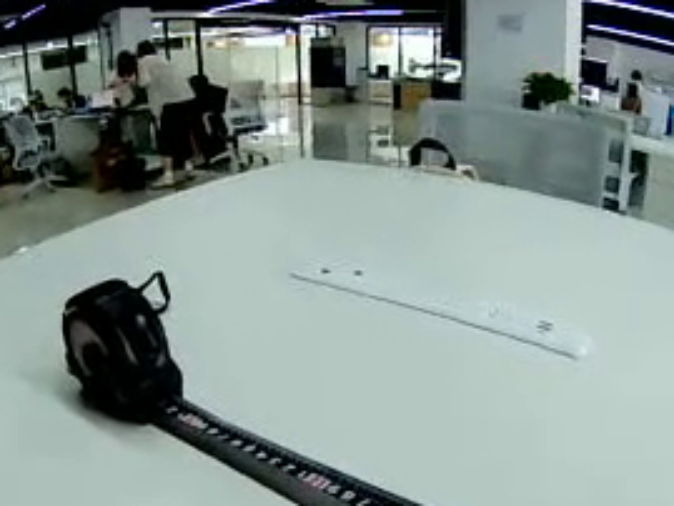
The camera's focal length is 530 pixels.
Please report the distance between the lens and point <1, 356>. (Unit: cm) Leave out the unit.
41.1
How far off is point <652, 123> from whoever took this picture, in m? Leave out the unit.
4.363
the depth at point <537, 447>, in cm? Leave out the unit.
30.2
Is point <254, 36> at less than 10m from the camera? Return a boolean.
True
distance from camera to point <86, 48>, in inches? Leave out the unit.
225.8
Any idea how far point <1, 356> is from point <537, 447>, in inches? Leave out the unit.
17.8
